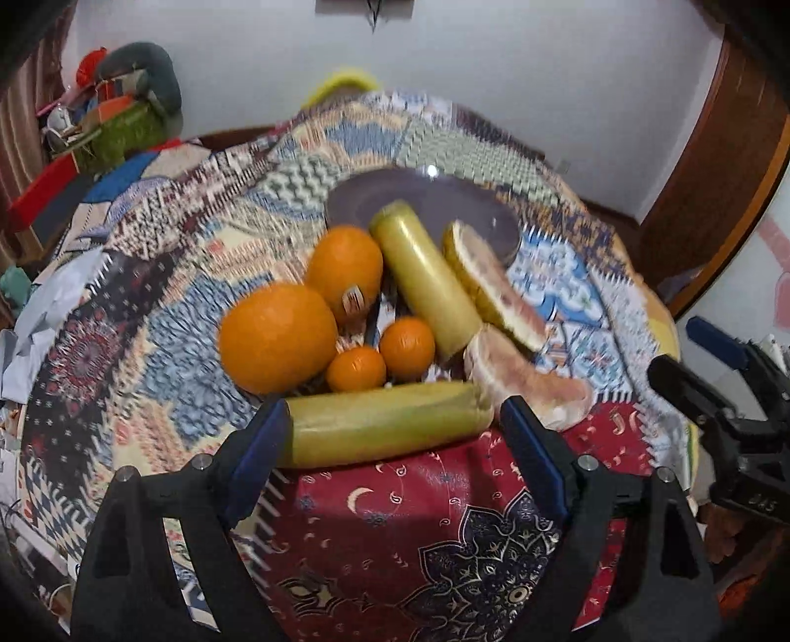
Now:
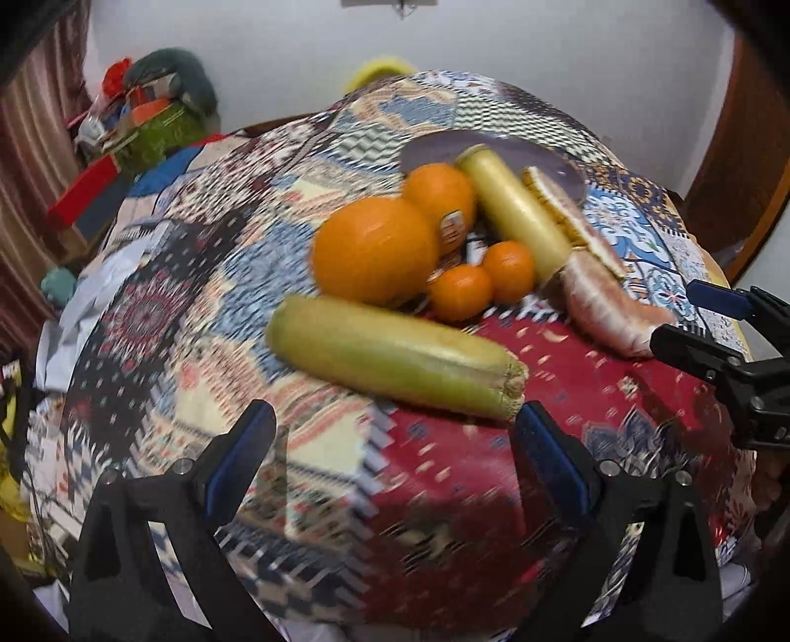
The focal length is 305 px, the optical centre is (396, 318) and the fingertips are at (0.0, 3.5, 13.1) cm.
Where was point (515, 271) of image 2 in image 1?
[411, 352]
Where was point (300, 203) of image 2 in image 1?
[219, 257]
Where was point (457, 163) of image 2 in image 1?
[372, 227]
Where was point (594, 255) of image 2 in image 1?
[505, 330]
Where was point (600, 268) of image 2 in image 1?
[509, 345]
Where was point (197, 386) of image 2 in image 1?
[129, 442]
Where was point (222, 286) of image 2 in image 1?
[147, 346]
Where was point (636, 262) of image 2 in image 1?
[561, 324]
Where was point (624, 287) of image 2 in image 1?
[538, 357]
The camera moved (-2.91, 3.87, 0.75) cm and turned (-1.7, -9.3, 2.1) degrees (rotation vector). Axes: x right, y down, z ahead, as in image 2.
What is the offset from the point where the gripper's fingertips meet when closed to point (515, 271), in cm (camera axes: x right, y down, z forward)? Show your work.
In image 1: (411, 352)
Lens distortion: small
Corrected for the turn = (411, 352) rotated by (1.7, 9.3, -2.1) degrees = (462, 342)
Shift in y = 342 - 271 = 71 px
Pixels from centre = 342 - 318 = 24 px
Depth = (focal length * move down - pixels from centre * move ahead) / shift = (305 * 3.87 - 24 * 0.75) / 71 = (1180.35 - 18) / 71 = 1162.35 / 71 = 16.4 cm
Right of the camera ~ 6.8 cm
Down from the camera ~ -2.7 cm
From the fingertips = (right, down, depth) - fingertips = (6.8, -2.7, 16.4) - (0.0, 3.5, 13.1) = (6.8, -6.2, 3.3) cm
If I closed now, would that point be between the fingertips? no
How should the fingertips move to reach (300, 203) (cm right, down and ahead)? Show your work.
In image 1: (219, 257)
Lens distortion: significant, but it mostly cancels in the depth
Corrected for the turn = (219, 257) rotated by (1.7, 9.3, -2.1) degrees = (277, 258)
Shift in y = 258 - 203 = 55 px
Pixels from centre = 258 - 318 = -60 px
Depth = (focal length * move down - pixels from centre * move ahead) / shift = (305 * 3.87 - (-60) * 0.75) / 55 = (1180.35 - (-45)) / 55 = 1225.35 / 55 = 22.3 cm
Right of the camera ~ -7.6 cm
Down from the camera ~ -9.2 cm
From the fingertips = (right, down, depth) - fingertips = (-7.6, -9.2, 22.3) - (0.0, 3.5, 13.1) = (-7.6, -12.7, 9.2) cm
If I closed now, would that point be between the fingertips? no
